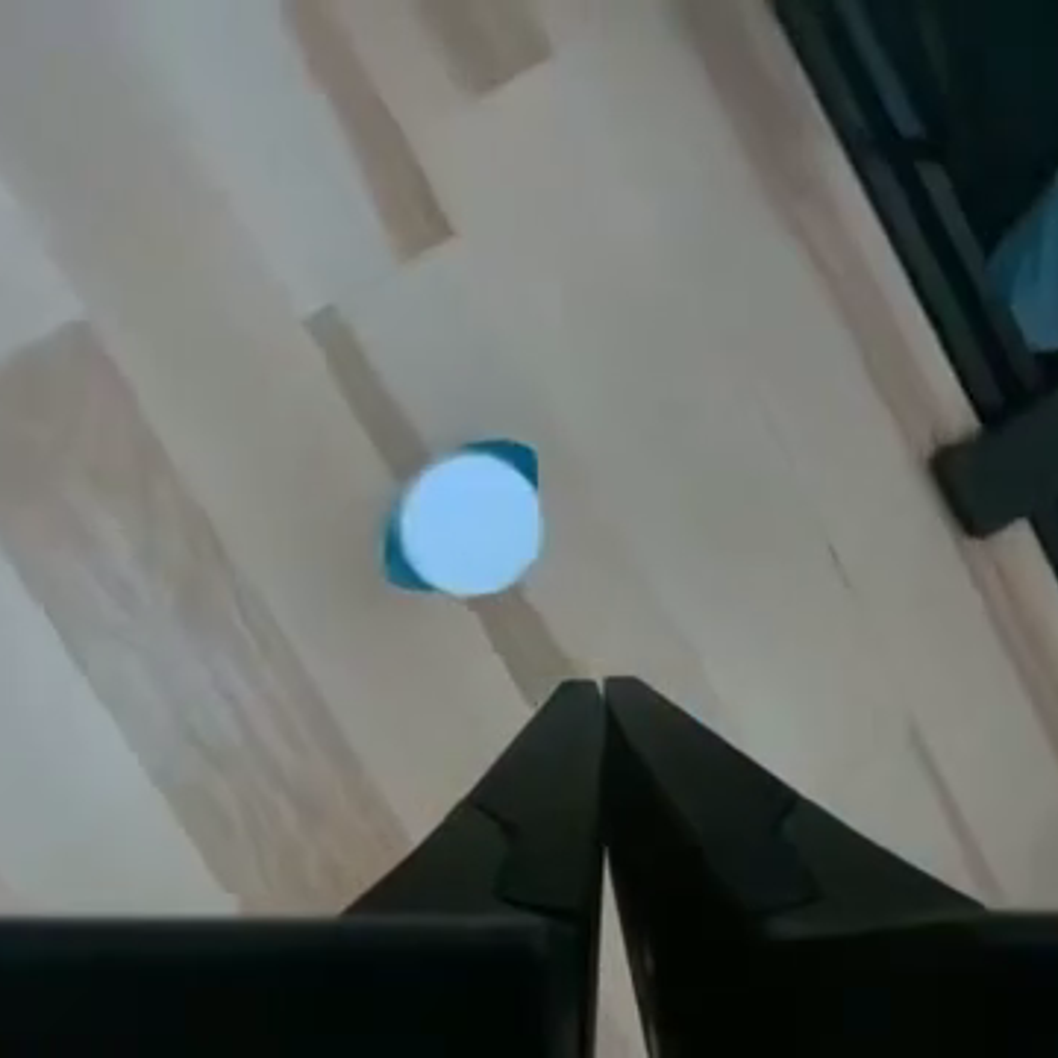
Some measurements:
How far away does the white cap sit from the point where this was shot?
15.1 cm from the camera.
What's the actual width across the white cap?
Best guess: 2.3 cm.
